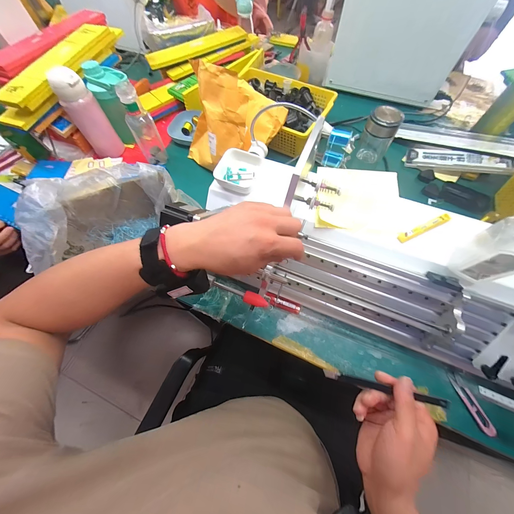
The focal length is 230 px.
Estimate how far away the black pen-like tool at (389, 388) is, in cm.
30.5
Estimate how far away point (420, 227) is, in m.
0.384
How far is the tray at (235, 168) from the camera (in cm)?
44.4
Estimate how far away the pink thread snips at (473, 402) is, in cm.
39.5
